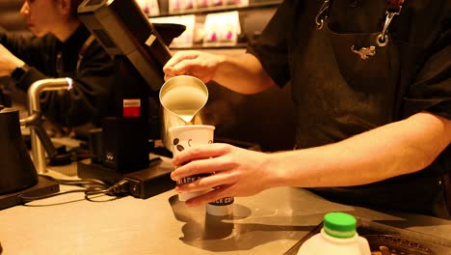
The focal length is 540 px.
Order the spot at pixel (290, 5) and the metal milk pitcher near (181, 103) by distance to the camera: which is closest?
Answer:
the metal milk pitcher near (181, 103)
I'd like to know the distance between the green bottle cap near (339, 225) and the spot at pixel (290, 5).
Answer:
58.4 cm
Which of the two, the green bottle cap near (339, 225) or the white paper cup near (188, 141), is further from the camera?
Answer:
the white paper cup
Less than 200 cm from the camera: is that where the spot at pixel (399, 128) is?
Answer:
yes
